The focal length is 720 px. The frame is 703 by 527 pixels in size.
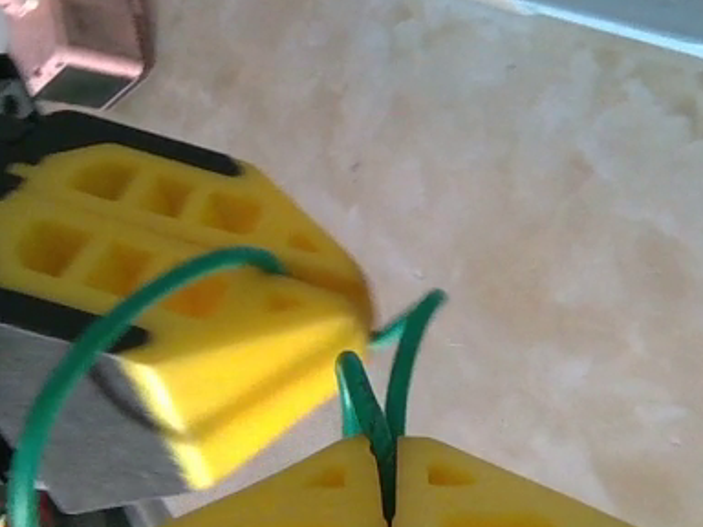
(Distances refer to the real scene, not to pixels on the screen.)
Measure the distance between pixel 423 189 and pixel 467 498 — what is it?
0.682 feet

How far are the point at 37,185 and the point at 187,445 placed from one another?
0.171 ft

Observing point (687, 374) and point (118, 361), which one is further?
point (687, 374)

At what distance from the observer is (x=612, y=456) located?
219mm

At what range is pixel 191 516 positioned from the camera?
7.4cm

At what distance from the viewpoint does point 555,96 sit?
24.1 centimetres

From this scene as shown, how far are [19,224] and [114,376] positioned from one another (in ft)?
0.105

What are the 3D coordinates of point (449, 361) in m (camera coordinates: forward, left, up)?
(0.262, -0.035, -0.035)

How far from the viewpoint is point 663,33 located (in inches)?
5.24

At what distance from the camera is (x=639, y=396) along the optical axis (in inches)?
8.46

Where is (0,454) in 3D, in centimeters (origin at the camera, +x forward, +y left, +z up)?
(14.8, 6.9, -3.8)

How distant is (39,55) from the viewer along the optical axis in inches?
15.13

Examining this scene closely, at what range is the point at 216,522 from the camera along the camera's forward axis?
0.073 m

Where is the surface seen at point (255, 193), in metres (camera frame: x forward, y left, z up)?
(0.136, 0.018, 0.013)

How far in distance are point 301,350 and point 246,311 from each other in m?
0.011

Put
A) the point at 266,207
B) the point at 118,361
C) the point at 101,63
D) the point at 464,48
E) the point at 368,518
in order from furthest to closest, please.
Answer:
the point at 101,63
the point at 464,48
the point at 266,207
the point at 118,361
the point at 368,518

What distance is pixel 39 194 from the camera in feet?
0.410

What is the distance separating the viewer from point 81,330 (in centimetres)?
10.8

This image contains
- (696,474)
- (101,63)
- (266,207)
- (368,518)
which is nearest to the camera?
(368,518)

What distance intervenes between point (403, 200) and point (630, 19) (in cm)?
15.1

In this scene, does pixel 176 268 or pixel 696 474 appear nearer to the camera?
pixel 176 268

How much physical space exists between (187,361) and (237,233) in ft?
0.109
